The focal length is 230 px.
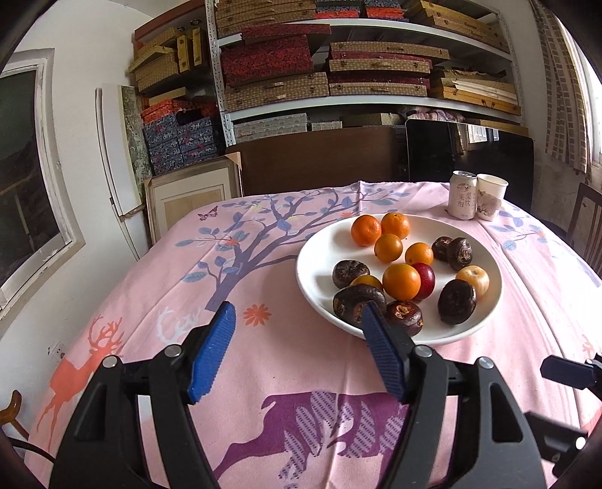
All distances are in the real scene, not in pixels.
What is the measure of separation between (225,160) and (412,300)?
1.12 meters

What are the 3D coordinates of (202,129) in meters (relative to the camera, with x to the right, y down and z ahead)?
(-0.550, -0.687, 1.138)

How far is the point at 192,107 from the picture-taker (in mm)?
1239

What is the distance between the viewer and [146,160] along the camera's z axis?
1.22 m

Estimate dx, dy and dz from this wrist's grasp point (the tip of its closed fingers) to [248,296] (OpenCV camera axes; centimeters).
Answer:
(-6.1, 2.6, 14.8)

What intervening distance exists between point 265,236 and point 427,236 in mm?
274

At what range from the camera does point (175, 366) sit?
0.214 ft

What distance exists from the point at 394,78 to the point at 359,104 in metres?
0.26

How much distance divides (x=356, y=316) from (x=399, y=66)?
1224 mm

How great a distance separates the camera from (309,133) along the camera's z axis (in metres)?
1.05

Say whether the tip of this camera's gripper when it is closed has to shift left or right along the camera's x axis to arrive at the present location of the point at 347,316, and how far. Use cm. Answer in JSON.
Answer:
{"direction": "right", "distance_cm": 4.3}

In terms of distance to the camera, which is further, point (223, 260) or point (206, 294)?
point (223, 260)

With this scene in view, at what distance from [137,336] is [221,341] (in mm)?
216

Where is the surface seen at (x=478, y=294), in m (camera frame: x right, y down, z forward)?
(0.185, 0.048, 0.181)

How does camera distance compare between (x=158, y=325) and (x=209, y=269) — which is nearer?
(x=158, y=325)

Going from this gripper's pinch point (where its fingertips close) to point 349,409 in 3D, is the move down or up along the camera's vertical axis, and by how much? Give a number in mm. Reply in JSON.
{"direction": "down", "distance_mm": 91}

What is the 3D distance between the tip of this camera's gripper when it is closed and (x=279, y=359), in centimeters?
9.6

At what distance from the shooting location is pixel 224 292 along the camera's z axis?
0.29m

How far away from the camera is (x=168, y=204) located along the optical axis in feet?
3.88

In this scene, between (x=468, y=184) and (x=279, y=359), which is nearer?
(x=279, y=359)

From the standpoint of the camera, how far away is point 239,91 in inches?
37.72

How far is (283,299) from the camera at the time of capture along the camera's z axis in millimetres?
267

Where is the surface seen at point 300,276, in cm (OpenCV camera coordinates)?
(0.2, 3.1, 24.3)

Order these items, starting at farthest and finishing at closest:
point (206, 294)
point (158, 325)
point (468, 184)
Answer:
point (468, 184) → point (206, 294) → point (158, 325)

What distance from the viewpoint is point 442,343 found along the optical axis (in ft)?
0.47

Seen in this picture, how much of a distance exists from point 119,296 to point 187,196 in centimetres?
100.3

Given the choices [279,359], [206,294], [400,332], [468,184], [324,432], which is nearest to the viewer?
[400,332]
